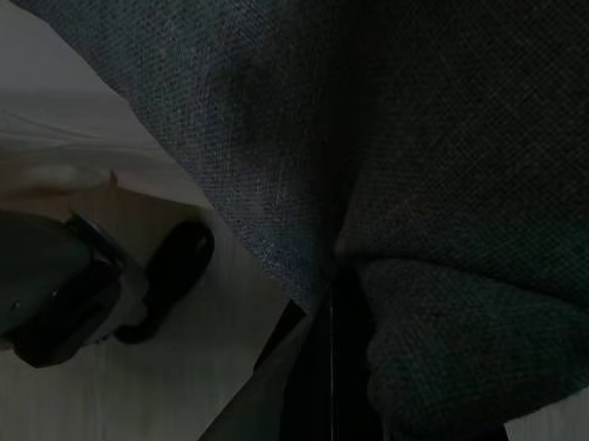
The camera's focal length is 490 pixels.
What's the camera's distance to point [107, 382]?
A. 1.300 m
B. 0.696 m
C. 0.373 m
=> B.
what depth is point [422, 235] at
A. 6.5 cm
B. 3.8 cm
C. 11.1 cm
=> A.
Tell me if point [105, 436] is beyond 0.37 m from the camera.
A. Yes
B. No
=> A.
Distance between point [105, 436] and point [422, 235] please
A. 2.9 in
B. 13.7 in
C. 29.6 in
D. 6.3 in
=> C.
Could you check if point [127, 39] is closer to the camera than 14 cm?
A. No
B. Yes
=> B.
